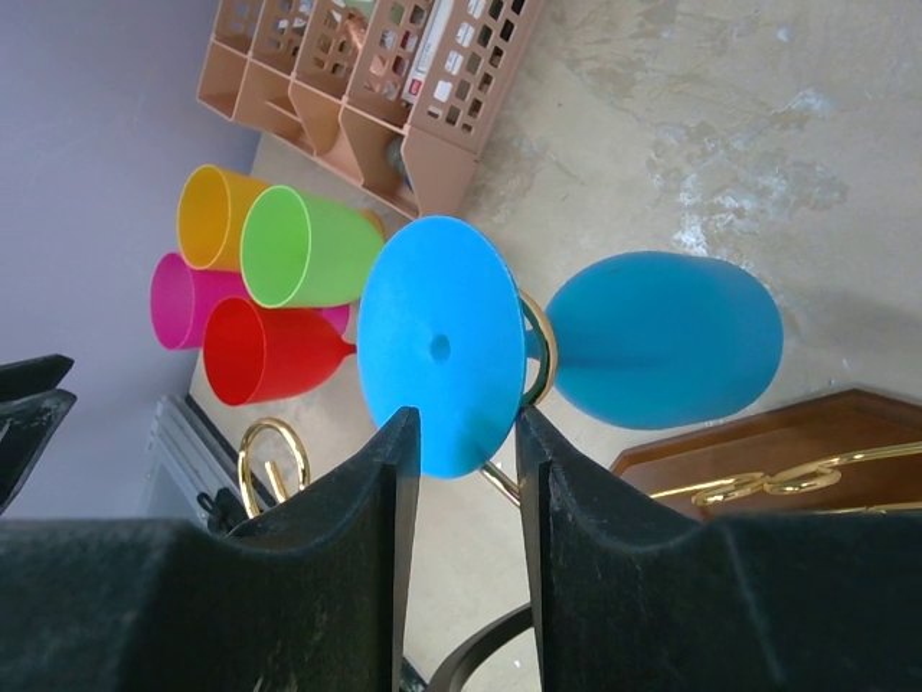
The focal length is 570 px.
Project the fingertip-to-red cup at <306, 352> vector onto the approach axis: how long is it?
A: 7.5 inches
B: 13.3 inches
A
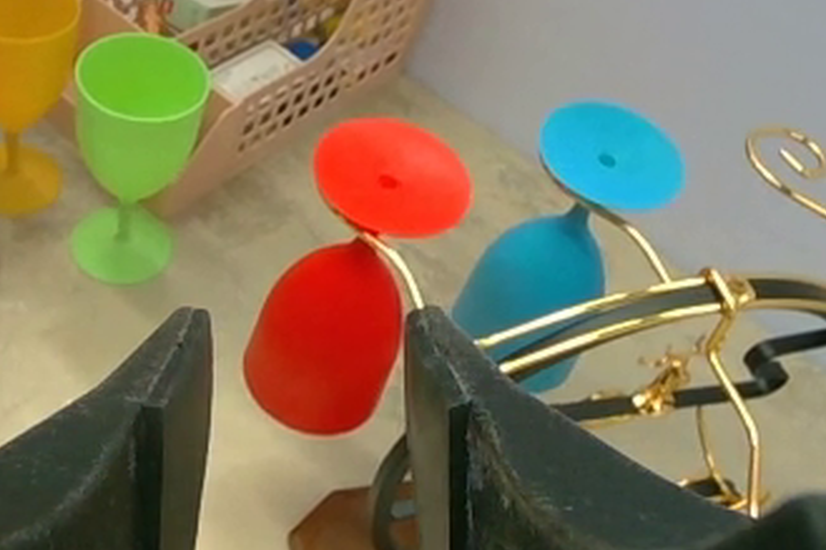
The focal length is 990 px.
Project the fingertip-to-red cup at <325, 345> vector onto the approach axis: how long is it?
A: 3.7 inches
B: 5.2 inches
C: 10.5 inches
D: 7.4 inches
D
